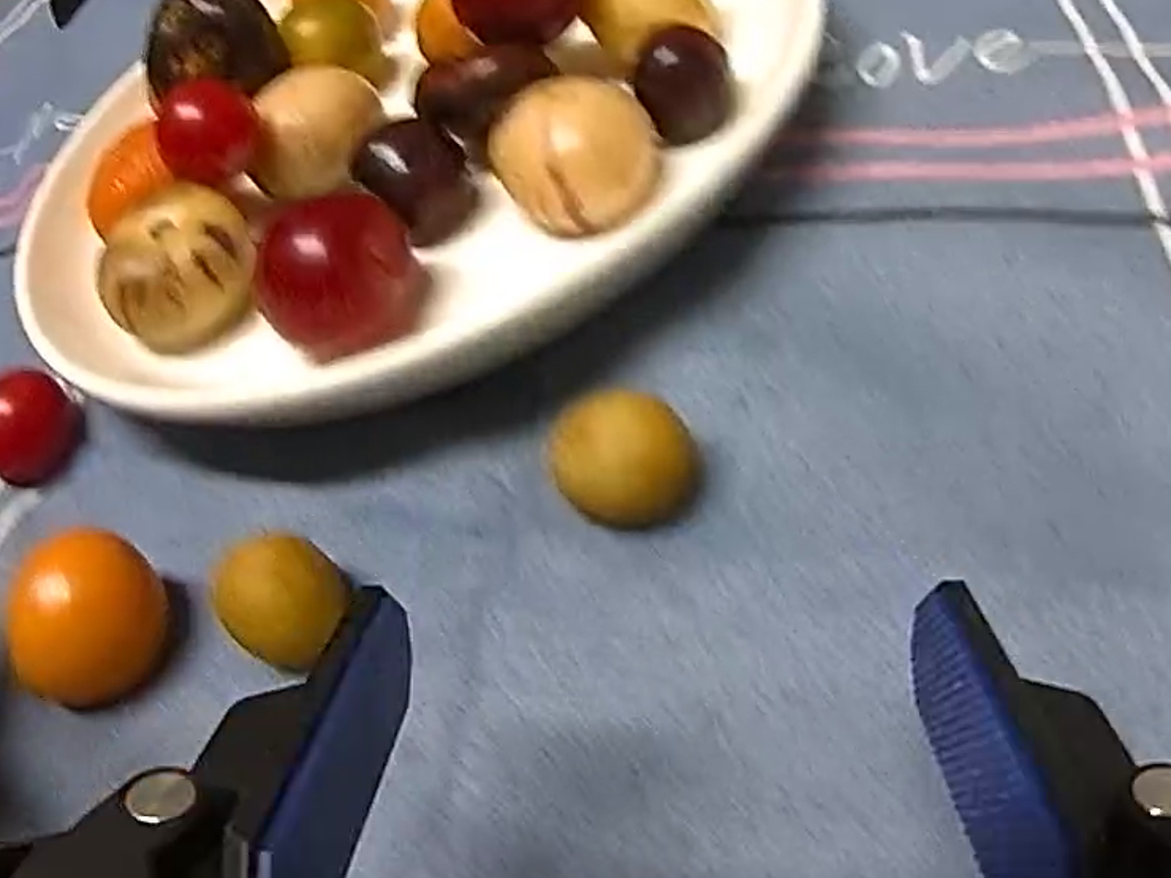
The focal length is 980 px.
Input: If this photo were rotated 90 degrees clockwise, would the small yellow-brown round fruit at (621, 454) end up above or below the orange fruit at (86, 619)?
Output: below
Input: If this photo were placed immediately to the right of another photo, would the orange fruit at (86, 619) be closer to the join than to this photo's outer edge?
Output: yes
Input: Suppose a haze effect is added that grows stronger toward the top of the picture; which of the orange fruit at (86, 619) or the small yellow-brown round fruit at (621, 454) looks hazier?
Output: the small yellow-brown round fruit
